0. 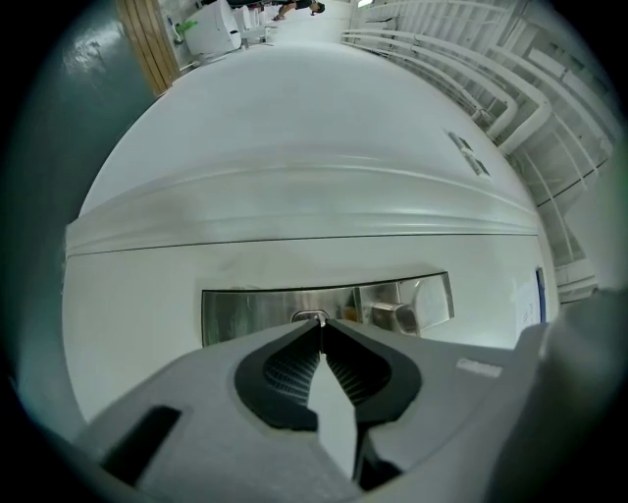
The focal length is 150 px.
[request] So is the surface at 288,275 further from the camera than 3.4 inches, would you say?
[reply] Yes
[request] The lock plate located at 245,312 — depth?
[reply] Around 5.2 inches
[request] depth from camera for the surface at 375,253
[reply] Around 6.6 inches
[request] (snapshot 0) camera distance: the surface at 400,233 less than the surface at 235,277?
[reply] No
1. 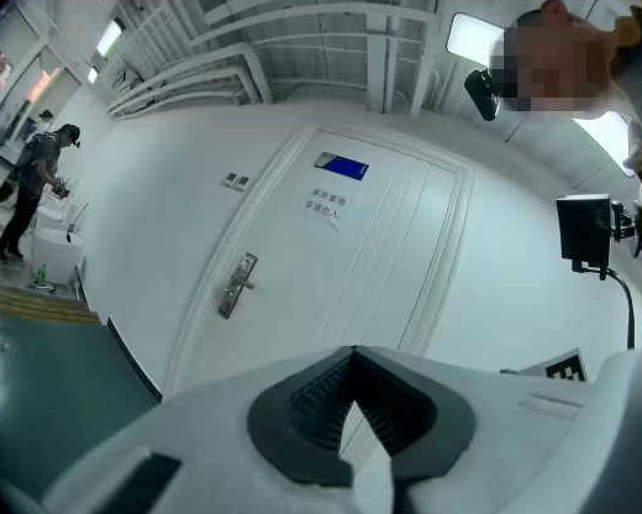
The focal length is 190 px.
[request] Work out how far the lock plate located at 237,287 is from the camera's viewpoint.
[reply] Around 34.8 inches
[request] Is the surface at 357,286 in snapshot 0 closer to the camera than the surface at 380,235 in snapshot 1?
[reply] Yes
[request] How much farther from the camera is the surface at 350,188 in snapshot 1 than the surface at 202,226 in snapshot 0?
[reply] 30.3 inches
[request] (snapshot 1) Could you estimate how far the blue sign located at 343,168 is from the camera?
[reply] Around 37.7 inches
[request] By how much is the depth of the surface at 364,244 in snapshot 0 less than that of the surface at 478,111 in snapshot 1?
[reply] 24.9 inches
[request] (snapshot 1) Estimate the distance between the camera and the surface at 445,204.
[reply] Around 31.3 inches
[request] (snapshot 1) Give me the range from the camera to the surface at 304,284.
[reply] Around 32.6 inches
